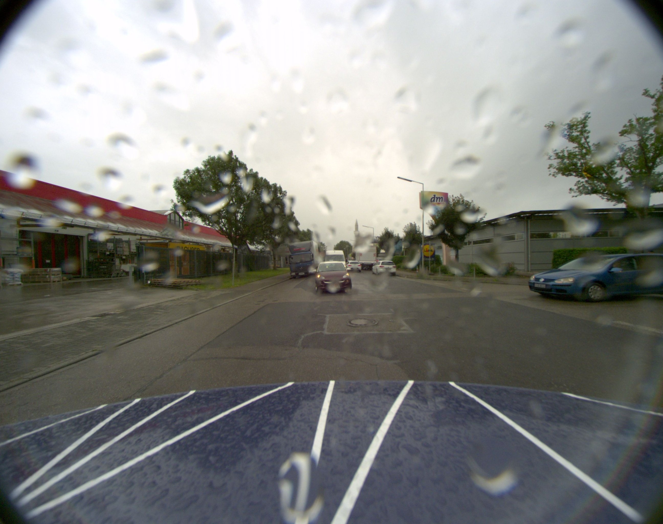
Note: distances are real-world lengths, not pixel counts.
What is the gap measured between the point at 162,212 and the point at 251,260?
61.7ft

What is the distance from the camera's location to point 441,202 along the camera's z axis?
23.8 m

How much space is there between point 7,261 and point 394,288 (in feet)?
98.1

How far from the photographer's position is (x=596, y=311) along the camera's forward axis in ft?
21.1

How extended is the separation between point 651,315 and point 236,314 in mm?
11292

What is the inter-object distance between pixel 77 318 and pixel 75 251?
2909cm

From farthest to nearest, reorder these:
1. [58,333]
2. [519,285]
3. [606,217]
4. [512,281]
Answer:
[606,217], [512,281], [519,285], [58,333]

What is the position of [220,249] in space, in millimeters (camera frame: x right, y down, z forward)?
(-24877, -3425, 51337)

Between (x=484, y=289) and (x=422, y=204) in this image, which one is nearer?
(x=484, y=289)

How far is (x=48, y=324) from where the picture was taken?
6361 millimetres

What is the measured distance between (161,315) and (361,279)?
514 inches

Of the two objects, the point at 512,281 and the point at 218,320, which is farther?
the point at 512,281

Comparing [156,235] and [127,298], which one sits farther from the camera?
[156,235]

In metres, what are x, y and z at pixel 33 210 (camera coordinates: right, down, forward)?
(-26.05, -4.71, 20.28)

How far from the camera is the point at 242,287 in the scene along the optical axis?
15.6 metres

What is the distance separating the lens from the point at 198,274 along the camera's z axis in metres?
20.3

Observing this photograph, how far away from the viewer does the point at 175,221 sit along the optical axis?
38.9 metres

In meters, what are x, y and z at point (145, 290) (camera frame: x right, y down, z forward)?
(-10.32, 1.45, 12.86)

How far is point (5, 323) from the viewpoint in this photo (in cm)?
633

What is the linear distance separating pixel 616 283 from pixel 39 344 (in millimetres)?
14993

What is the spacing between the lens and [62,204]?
22.4 m

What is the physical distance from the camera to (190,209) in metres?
18.2

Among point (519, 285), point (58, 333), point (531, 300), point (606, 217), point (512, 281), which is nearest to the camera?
point (58, 333)
